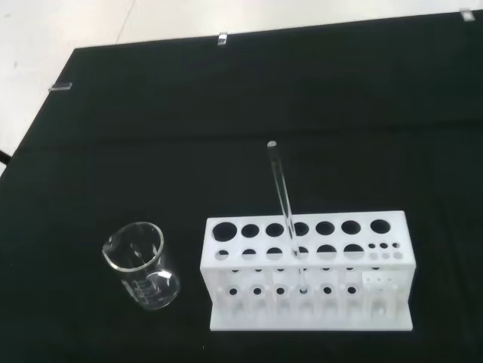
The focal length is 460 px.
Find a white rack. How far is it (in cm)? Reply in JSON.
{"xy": [356, 261], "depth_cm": 48.3}
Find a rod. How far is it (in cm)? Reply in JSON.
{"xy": [275, 162], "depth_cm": 40.5}
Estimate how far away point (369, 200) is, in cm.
65.1
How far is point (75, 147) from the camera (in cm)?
81.4
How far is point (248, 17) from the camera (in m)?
2.261
